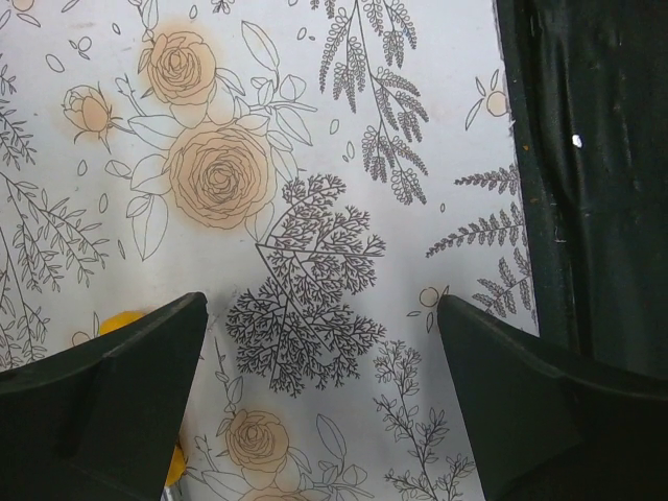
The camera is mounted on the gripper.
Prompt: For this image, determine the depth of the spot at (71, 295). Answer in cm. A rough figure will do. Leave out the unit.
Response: 16

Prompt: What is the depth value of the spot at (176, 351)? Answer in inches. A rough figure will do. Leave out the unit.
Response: 5

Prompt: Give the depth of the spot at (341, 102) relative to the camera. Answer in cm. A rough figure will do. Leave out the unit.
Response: 15

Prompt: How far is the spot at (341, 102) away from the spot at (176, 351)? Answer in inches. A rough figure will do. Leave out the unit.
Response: 4

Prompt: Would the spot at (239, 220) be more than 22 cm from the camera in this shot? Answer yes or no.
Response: no

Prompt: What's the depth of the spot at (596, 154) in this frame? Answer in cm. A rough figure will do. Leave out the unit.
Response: 15

